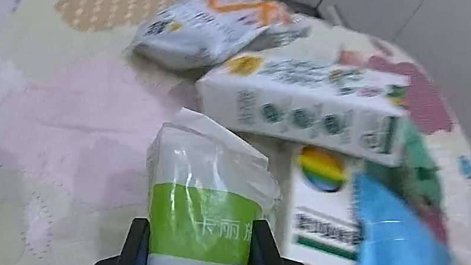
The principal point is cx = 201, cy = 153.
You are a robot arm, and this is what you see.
Relative to the camera, what is the 3D location of the green label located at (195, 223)? Give three values in centimeters along the axes x right, y down, z forward.
Answer: [-0.1, 2.3, 10.6]
